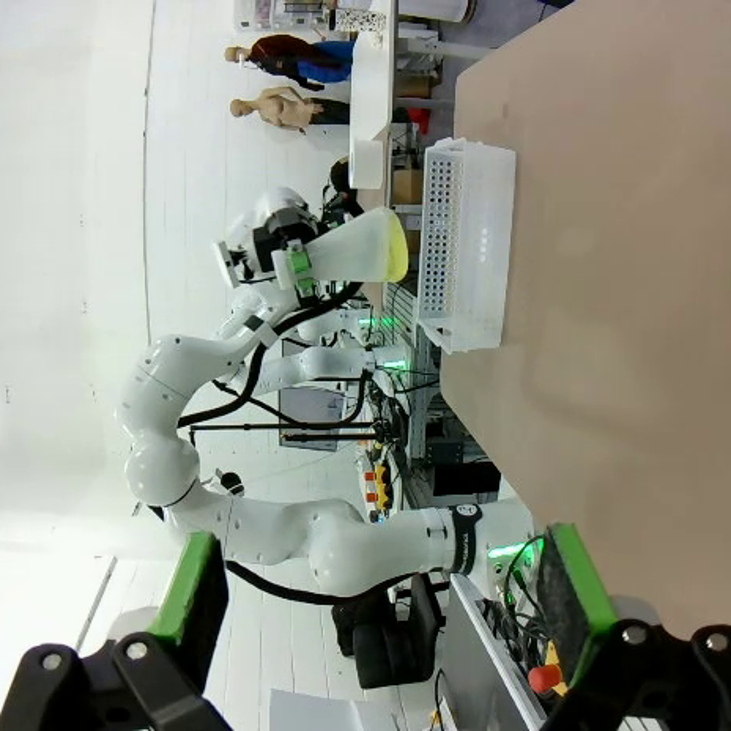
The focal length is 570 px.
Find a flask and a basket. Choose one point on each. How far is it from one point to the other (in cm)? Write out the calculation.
Flask: at (367, 252), depth: about 73.8 cm
Basket: at (468, 246), depth: about 69.7 cm
Offset in the image plane: about 12.6 cm
Depth offset = 73.8 - 69.7 = 4.1 cm
Distance = sqrt(offset in the image plane^2 + depth offset^2) = sqrt(12.6^2 + 4.1^2) = 13.3 cm
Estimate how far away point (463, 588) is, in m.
1.202
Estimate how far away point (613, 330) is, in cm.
48.8
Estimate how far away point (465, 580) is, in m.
1.217
